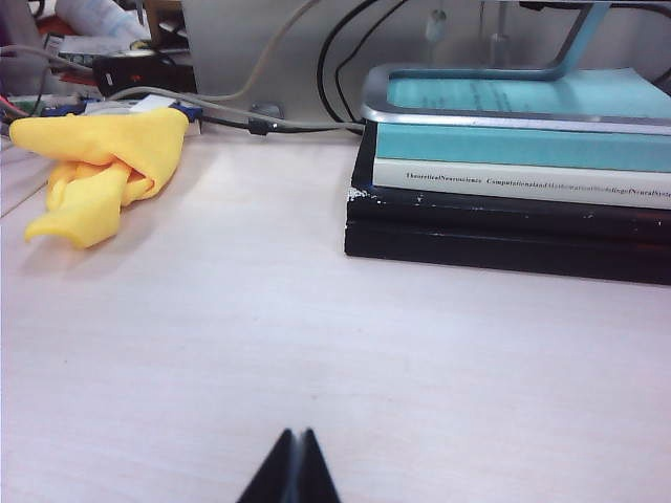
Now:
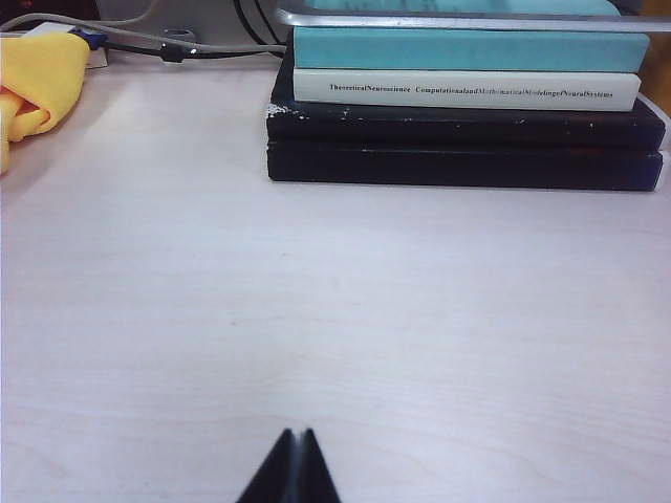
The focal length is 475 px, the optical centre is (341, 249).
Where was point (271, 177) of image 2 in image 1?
[346, 253]
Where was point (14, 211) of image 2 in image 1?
[122, 271]
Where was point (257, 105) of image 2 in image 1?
[333, 180]
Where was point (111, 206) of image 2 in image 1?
[205, 273]
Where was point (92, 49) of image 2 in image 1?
[190, 122]
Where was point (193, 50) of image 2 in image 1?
[276, 124]
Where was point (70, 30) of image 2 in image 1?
[172, 104]
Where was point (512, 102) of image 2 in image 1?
[580, 196]
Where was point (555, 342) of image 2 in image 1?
[622, 444]
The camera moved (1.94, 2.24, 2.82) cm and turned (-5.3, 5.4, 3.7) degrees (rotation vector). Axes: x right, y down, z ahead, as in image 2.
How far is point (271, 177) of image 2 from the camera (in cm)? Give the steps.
Match in image 1: (346, 253)
Lens distortion: small
Corrected for the turn = (346, 253) rotated by (5.3, -5.4, -3.7) degrees = (300, 210)
Parallax in y = 210 - 177 = 33 px
Pixels from centre = 210 - 249 = -39 px
Depth = (focal length × move down - pixels from centre × move ahead) / parallax = (475 × 2.24 - (-39) × 2.82) / 33 = (1064 - (-109.98)) / 33 = 1173.98 / 33 = 35.6 cm
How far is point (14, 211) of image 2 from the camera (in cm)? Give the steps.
Match in image 1: (122, 271)
Lens distortion: small
Corrected for the turn = (122, 271) rotated by (5.3, -5.4, -3.7) degrees = (66, 243)
Parallax in x = 66 - 14 = 52 px
Pixels from centre = 66 - 341 = -275 px
Depth = (focal length × move right - pixels from centre × move ahead) / parallax = (475 × 1.94 - (-275) × 2.82) / 52 = (921.5 - (-775.5)) / 52 = 1697 / 52 = 32.6 cm
